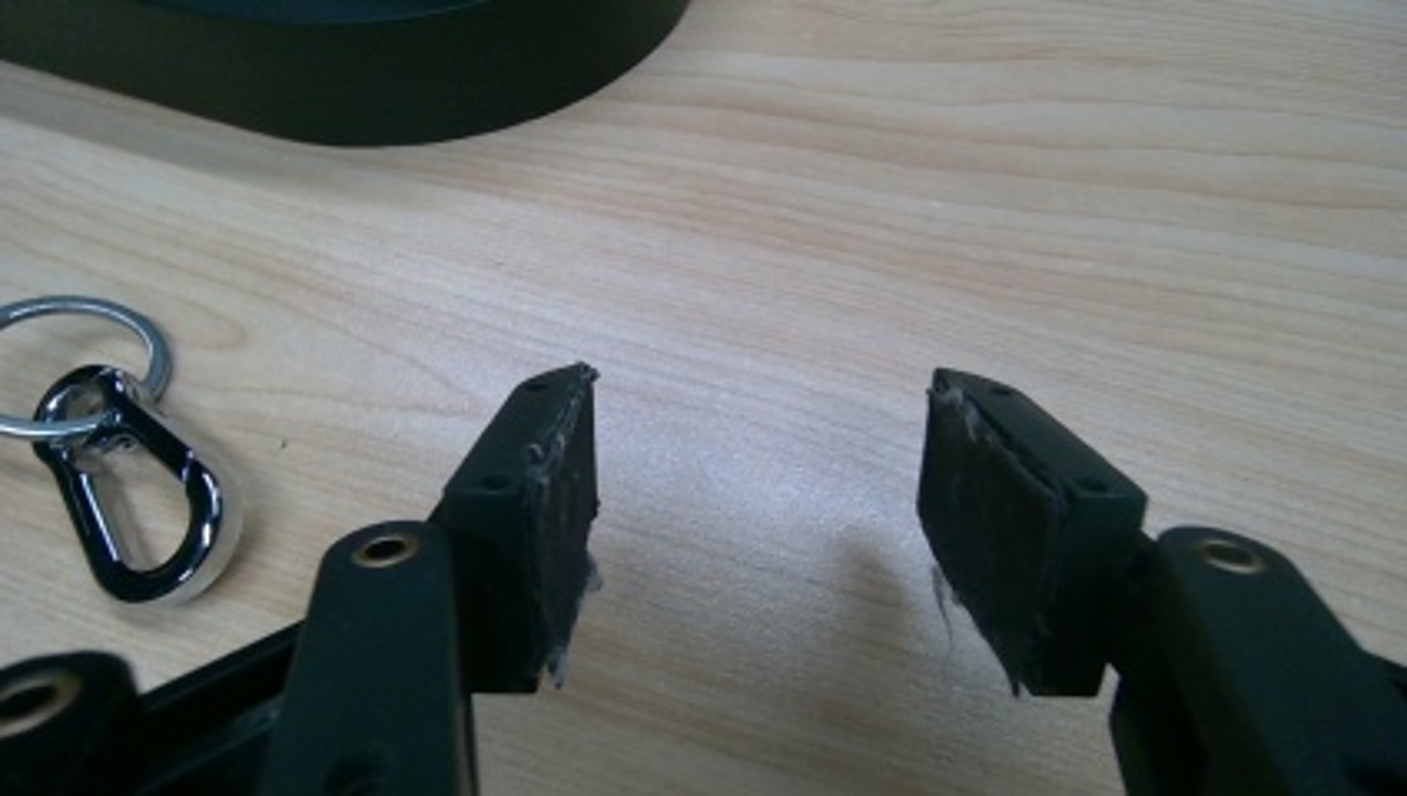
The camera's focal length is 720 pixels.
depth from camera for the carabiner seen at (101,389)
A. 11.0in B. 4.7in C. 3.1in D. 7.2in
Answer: B
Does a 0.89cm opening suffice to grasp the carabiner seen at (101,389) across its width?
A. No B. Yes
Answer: A
